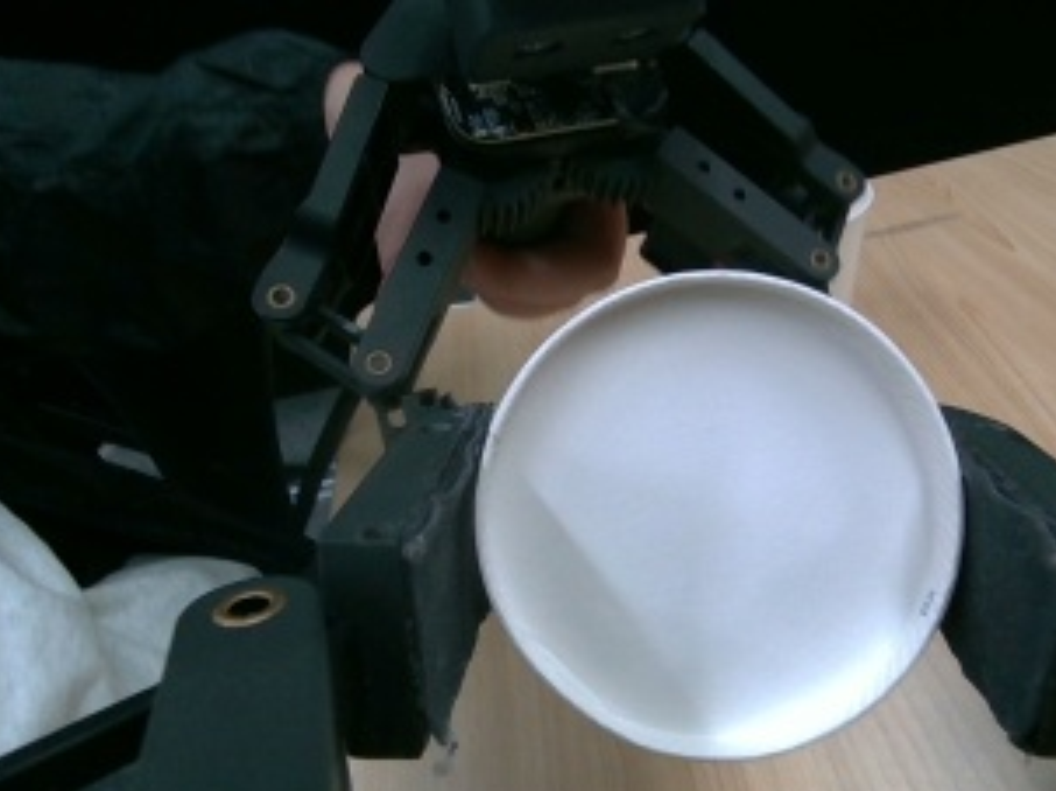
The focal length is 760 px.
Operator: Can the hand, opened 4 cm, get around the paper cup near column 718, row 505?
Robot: No
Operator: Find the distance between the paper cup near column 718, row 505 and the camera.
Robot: 9.1 cm or so.
